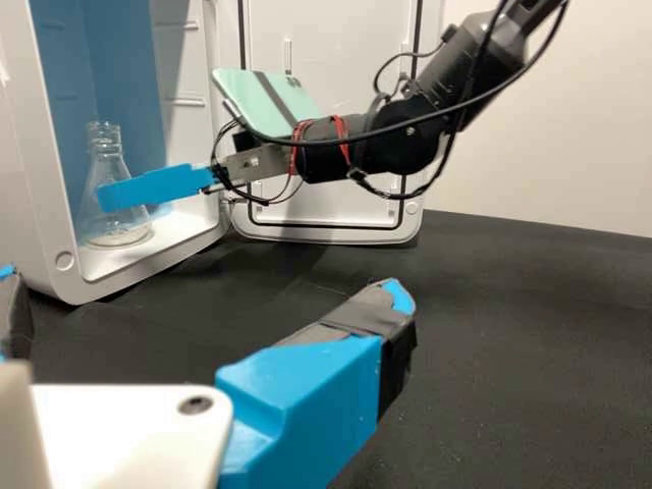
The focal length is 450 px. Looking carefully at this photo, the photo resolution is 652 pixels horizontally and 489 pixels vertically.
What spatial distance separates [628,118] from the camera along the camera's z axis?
64.6 centimetres

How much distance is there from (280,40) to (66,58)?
0.264 metres

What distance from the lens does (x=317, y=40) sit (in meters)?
0.532

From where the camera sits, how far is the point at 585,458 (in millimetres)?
274

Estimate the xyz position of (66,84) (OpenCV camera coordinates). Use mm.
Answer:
(-315, -199, 567)

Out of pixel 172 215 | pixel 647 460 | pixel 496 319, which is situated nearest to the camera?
pixel 647 460

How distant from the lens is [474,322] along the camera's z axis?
1.378ft

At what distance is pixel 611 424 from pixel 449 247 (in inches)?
12.63

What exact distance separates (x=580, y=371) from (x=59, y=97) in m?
0.623

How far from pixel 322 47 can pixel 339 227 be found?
0.721ft

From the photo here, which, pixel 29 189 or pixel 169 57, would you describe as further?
pixel 169 57

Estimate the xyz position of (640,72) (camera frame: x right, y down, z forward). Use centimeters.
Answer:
(42.7, -23.4, 62.4)

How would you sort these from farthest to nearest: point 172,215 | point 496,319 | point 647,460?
point 172,215
point 496,319
point 647,460

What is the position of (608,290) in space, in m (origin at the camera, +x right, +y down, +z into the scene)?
(0.300, 0.047, 0.487)

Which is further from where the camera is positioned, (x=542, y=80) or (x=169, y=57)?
(x=542, y=80)

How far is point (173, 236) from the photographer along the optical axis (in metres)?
0.513

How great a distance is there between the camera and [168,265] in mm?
489

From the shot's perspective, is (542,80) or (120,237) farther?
(542,80)

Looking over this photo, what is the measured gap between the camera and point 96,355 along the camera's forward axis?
0.333 meters

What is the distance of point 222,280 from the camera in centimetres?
48.1

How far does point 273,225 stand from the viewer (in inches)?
23.80

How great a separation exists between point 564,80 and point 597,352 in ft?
1.484

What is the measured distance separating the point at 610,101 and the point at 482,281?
365mm
